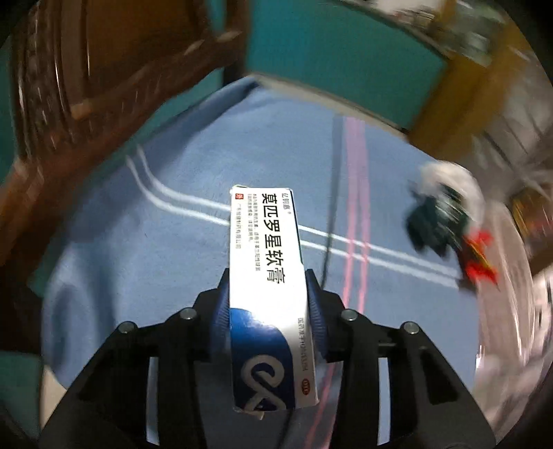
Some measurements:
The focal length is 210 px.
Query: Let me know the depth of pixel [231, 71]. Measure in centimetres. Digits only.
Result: 23.9
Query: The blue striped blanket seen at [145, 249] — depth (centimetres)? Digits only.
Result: 13.5
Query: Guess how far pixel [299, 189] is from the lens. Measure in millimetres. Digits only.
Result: 190
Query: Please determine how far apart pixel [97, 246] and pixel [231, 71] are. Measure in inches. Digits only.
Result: 10.6
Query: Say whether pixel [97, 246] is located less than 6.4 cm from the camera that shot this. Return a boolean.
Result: false
